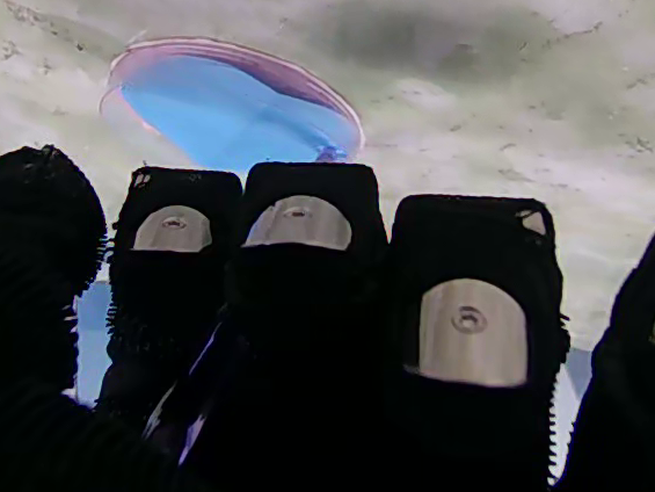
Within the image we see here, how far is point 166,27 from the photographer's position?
0.163 meters

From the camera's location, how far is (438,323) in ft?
0.262

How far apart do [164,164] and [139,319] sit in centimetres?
14.8

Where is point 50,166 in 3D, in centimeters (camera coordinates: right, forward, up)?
(-4.2, 9.4, 1.2)

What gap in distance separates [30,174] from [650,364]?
0.277 ft

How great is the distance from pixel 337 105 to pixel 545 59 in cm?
5.9

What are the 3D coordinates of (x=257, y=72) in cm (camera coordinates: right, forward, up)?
(-2.0, 17.3, 4.9)

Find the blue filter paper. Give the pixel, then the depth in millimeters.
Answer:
(231, 103), 192 millimeters

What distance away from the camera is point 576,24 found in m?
0.134

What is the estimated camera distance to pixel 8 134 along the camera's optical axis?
0.814 feet

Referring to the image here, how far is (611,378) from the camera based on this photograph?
7.3 centimetres

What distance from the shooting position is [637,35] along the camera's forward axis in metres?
0.133

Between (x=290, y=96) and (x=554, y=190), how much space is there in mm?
88

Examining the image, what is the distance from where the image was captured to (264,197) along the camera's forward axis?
0.096m

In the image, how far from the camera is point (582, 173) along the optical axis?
18.9 cm

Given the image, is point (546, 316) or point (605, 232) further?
point (605, 232)

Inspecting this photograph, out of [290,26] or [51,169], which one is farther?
[290,26]

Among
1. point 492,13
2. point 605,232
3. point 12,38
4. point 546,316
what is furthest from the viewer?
point 605,232
